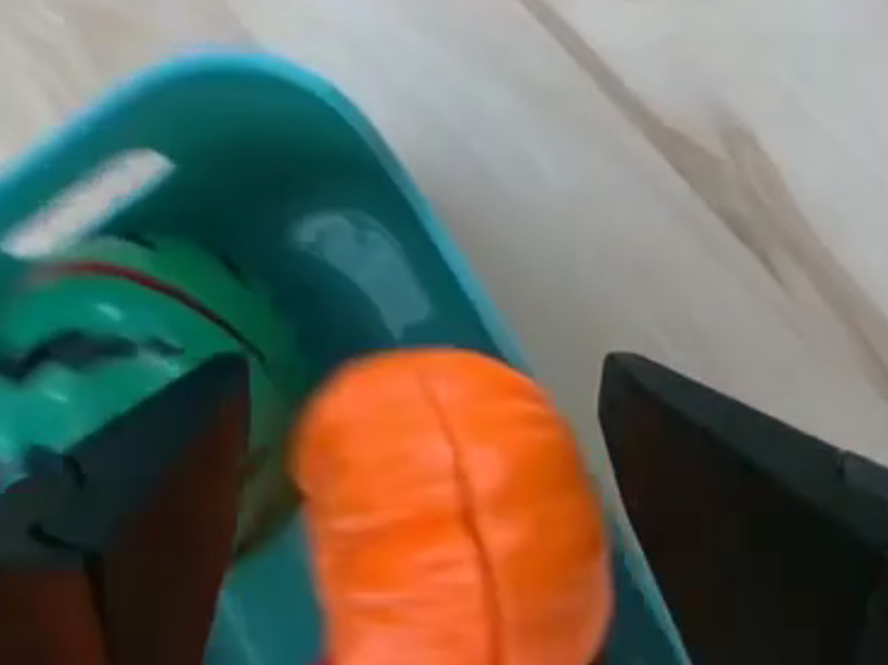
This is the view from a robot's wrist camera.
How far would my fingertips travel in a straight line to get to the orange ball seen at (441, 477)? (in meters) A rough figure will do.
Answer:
0.02m
